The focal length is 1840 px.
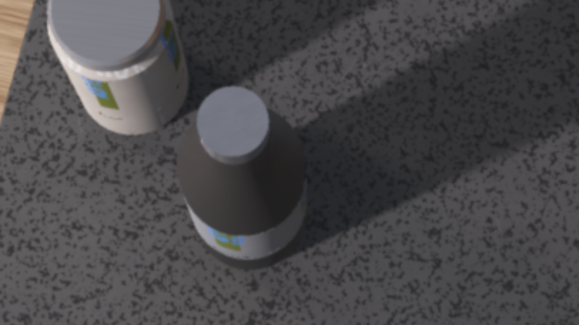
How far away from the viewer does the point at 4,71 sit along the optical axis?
196.2 centimetres

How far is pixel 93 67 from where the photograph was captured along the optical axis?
2.843ft

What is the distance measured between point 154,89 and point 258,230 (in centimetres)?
10.4

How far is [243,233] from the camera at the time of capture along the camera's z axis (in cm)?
86.8

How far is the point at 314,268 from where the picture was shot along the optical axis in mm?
989

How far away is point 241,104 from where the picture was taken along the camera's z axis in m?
0.770

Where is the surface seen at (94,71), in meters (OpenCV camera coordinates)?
(-0.093, -0.043, 0.877)

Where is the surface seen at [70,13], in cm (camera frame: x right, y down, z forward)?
(-10.3, -7.0, 86.5)

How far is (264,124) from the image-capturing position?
768 millimetres

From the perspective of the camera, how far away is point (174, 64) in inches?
36.53

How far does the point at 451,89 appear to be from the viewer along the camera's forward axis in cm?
100.8

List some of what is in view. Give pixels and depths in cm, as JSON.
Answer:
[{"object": "bottle", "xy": [244, 180], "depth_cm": 81.5}, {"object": "jar", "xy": [119, 43], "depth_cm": 86.2}]
